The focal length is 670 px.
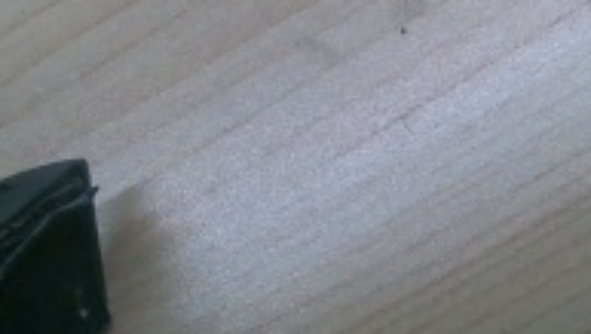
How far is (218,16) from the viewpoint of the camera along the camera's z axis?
0.359ft

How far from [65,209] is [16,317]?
1.4cm

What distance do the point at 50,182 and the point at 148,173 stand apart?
0.026 meters

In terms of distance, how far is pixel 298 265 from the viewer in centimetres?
10.1

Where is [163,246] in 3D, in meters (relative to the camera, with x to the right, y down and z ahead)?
(-0.020, 0.012, 0.103)

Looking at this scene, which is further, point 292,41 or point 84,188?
point 292,41

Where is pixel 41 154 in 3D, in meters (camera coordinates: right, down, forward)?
(-0.040, -0.002, 0.108)

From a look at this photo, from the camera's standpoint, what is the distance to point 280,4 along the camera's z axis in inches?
4.29

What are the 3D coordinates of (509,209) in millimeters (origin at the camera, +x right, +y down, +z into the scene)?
(33, 6, 99)

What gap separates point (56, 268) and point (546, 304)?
0.220ft

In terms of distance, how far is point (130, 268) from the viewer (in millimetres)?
103

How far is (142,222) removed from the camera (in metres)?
0.104

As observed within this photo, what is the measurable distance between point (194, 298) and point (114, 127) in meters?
0.030

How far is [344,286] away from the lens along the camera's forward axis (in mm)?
99

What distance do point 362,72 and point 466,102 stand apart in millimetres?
17

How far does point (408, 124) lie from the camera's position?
103 mm

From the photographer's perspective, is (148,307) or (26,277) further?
(148,307)

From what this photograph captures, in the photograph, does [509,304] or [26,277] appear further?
[509,304]

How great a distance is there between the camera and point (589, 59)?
0.335 ft

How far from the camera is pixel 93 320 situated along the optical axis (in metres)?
0.097

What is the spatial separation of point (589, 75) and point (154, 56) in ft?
0.229
